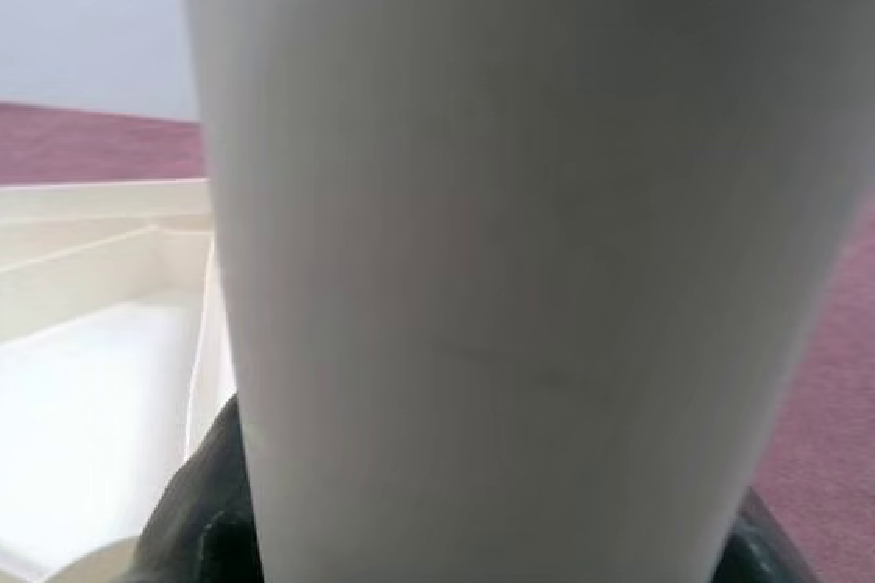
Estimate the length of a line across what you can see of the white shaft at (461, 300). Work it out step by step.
Actual size ≈ 5.7 cm
Opposite edges: (226, 300), (816, 300)
Size in the image = 816 − 226 = 590 px
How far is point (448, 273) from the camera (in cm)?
5.2
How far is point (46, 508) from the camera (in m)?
0.225
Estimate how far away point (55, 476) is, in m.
0.238
